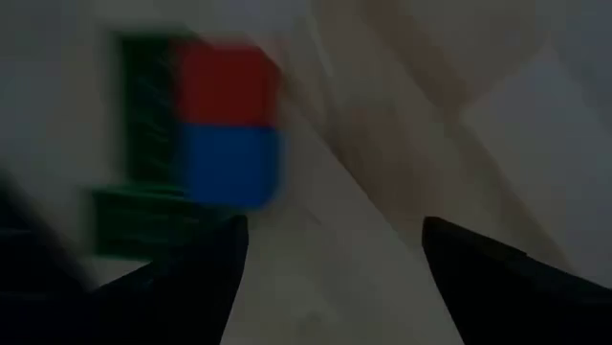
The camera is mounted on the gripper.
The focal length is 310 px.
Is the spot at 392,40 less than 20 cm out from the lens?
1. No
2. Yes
2
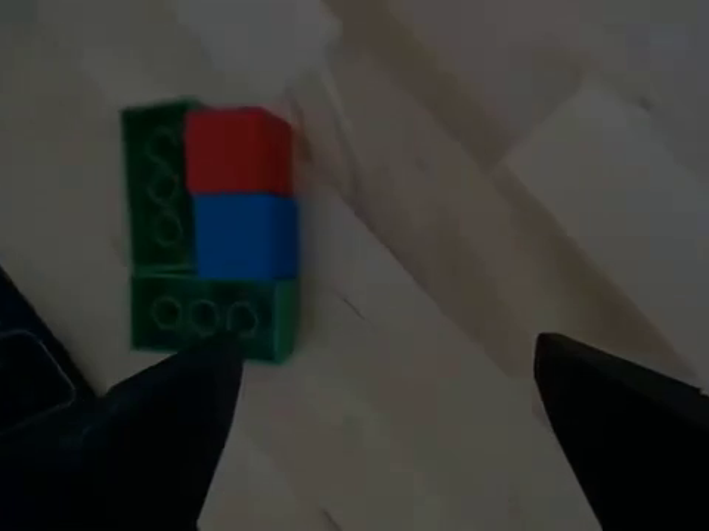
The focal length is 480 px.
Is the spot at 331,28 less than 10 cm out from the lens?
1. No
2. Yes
1
